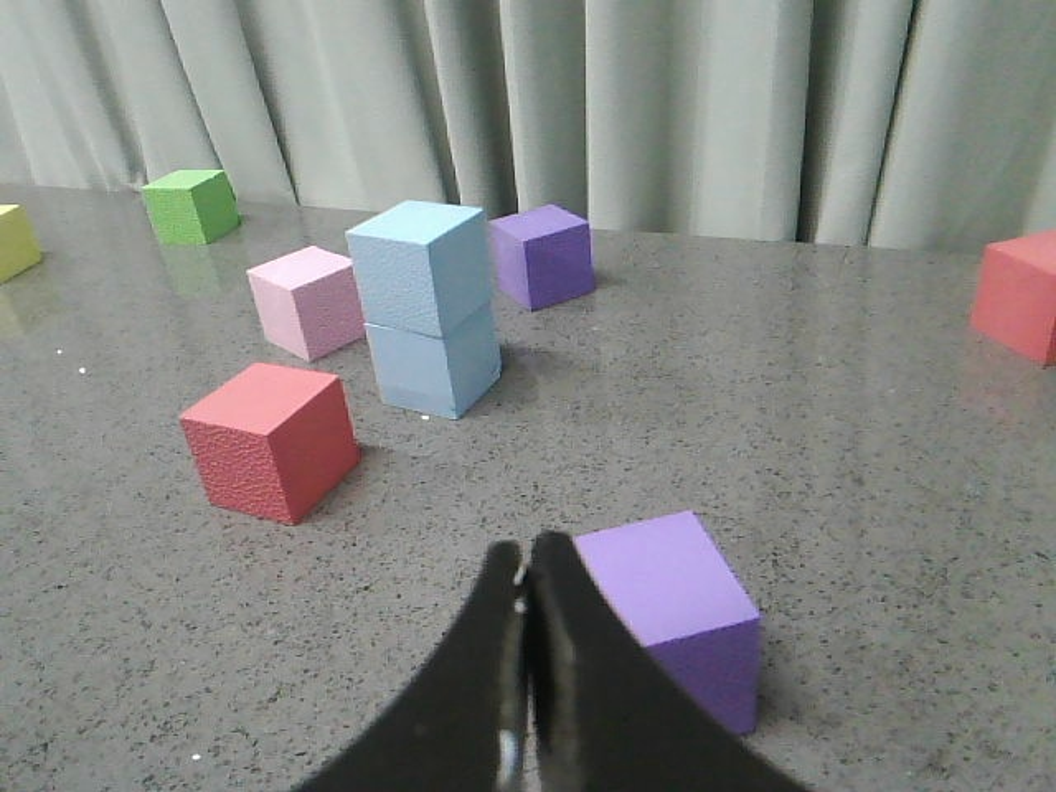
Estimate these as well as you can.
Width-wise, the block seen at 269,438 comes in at 86 mm.
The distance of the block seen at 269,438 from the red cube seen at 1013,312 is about 458 mm.
